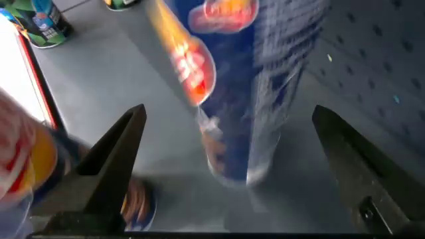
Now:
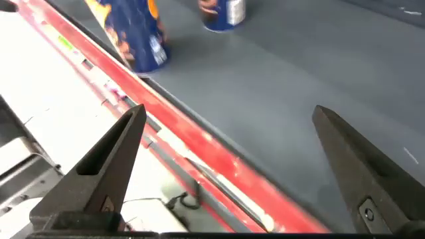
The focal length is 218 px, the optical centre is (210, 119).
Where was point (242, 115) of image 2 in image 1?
out of view
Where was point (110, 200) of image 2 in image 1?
on the gripper
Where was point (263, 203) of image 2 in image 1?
out of view
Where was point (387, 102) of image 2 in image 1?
out of view
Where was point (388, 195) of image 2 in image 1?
on the gripper
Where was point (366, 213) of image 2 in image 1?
on the gripper
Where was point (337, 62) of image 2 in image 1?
out of view
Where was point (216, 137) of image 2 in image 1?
out of view
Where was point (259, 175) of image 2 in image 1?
out of view
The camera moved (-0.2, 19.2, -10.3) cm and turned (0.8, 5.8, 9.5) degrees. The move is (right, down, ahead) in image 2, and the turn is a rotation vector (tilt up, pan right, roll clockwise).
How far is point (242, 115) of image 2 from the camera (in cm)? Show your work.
Same point in image 1: out of view, so can't triangulate
Estimated depth ≈ 24.0 cm
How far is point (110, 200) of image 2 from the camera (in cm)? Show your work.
Same point in image 1: it moves with the camera, so can't triangulate
Estimated depth ≈ 8.2 cm
